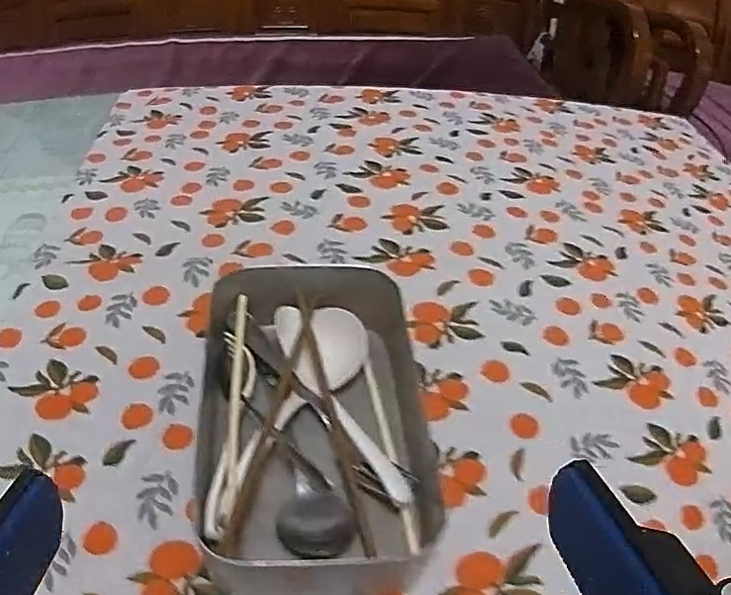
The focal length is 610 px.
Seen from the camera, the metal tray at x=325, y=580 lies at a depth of 270 millimeters.
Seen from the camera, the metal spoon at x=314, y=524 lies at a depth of 300 millimeters.
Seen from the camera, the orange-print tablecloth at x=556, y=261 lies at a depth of 524 millimeters.
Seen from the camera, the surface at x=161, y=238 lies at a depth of 507 millimeters.
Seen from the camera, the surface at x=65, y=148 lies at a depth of 624 millimeters.
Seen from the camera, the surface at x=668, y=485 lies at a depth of 356 millimeters.
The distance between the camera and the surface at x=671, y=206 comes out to 625 millimeters.
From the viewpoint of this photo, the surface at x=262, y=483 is 338 millimeters away.
